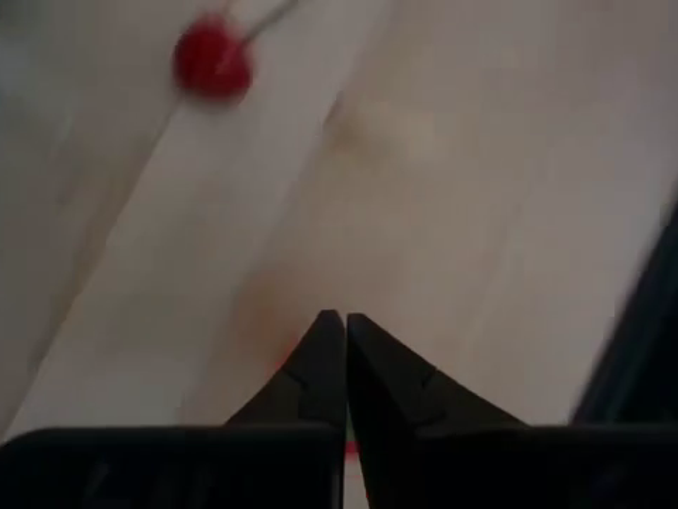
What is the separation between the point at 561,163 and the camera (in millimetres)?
203

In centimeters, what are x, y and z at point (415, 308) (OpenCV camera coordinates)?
(3.0, 2.2, 18.7)

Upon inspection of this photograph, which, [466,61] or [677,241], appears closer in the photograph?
[466,61]

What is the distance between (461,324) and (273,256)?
84 millimetres

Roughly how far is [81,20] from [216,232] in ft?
0.27

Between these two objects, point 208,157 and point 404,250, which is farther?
point 404,250

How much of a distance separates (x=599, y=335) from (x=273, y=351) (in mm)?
149

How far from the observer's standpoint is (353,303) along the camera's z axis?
7.03 inches

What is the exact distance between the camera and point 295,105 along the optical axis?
167mm

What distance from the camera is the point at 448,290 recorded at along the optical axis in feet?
0.62

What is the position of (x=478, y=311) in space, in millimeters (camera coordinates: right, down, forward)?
(57, 24, 195)

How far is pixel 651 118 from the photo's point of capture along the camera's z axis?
0.709ft

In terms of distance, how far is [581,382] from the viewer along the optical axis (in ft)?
0.70

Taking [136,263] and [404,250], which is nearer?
[136,263]

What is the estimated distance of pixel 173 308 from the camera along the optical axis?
0.518ft

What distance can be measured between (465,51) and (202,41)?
0.10m

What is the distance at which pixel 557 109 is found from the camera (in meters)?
0.20
